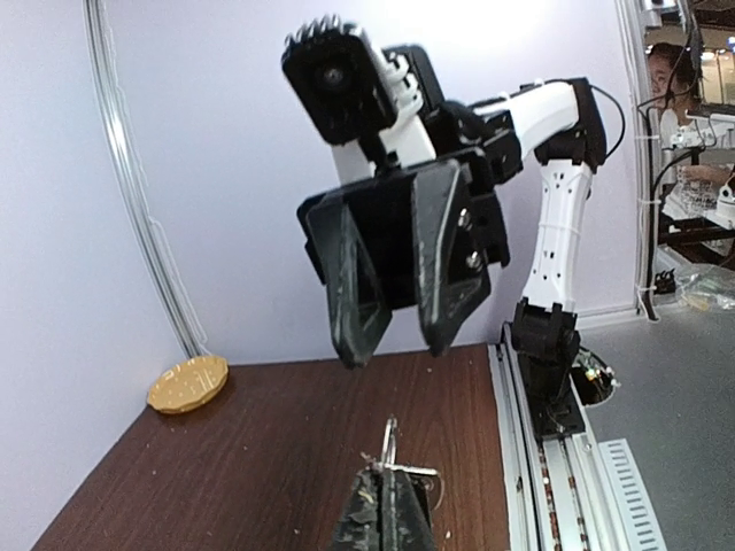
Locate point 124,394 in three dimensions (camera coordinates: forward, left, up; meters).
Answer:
(0.662, 0.526, -0.223)

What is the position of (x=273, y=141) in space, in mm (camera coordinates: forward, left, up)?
(659, 192, 266)

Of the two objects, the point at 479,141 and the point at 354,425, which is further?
the point at 354,425

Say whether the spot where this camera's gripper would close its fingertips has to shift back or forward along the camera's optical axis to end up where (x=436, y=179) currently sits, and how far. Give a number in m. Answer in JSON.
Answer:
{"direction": "forward", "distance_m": 0.063}

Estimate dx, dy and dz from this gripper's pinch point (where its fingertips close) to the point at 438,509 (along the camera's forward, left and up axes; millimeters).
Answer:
(299, -68, -204)

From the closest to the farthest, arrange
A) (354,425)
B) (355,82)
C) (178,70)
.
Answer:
(355,82) → (354,425) → (178,70)

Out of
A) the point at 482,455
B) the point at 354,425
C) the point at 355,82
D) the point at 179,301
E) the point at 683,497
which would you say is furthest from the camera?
the point at 179,301

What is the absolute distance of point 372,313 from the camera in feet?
0.562

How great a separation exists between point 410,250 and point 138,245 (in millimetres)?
813

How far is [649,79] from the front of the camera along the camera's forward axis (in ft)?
1.535

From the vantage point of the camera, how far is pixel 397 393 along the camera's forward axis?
0.613 meters

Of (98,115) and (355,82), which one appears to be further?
(98,115)

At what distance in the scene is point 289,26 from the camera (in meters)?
0.565

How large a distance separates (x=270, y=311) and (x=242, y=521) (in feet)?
1.547

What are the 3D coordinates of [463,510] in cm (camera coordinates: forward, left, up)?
(38.3, -9.7, -25.4)

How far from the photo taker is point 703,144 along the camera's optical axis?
0.506 metres

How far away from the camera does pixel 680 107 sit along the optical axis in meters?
0.946

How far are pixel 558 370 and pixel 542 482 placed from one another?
0.507 ft

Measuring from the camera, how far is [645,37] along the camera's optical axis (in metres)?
0.442

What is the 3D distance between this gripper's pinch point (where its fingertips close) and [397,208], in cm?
12.1

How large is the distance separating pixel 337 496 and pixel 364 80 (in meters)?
0.460

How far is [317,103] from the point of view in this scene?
0.481 ft

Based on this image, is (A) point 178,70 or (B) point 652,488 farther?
(A) point 178,70

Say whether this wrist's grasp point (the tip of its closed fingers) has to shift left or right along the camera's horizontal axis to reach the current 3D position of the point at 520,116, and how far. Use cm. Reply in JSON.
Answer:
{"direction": "right", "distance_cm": 13.1}

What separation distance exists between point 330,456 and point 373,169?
0.446 m

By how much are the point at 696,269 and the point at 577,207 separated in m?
0.493

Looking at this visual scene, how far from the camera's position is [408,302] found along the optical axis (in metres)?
0.201
